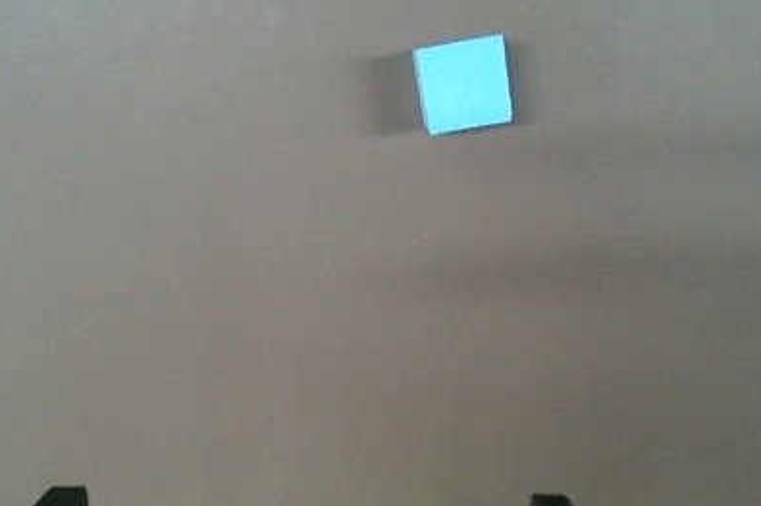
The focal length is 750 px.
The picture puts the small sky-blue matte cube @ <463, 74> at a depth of 20 inches.
